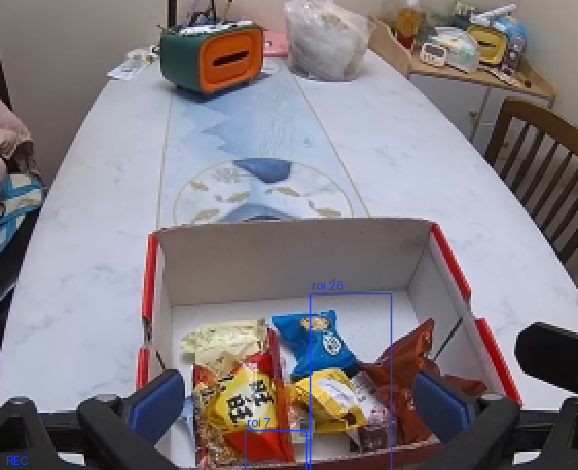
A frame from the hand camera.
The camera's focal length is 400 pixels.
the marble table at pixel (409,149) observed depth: 71.9 cm
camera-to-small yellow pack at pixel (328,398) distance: 28.9 cm
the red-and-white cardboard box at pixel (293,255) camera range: 39.8 cm
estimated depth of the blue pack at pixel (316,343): 34.8 cm
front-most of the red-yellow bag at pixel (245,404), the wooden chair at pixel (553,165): The red-yellow bag
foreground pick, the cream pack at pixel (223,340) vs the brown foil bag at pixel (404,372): The brown foil bag
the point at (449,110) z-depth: 112.7 cm
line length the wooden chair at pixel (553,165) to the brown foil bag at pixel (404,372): 110.3 cm
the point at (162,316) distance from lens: 34.3 cm
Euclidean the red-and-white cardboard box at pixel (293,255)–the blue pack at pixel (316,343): 9.3 cm
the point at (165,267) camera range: 37.8 cm
